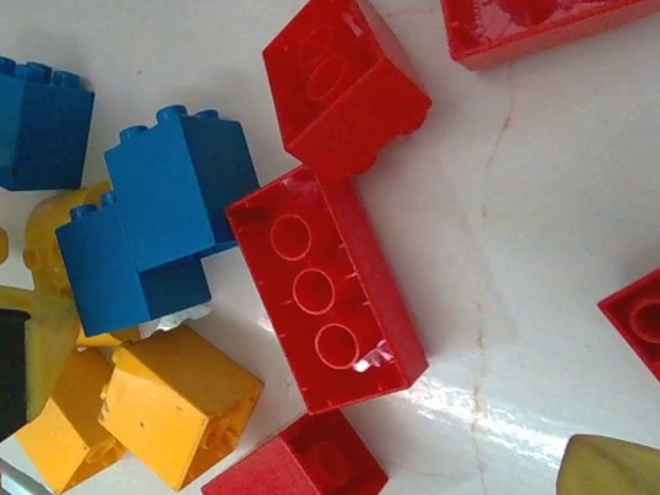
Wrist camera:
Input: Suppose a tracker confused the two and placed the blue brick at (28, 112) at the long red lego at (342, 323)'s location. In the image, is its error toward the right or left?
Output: Right.
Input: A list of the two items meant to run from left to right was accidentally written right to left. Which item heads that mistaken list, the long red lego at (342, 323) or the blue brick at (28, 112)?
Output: The long red lego.
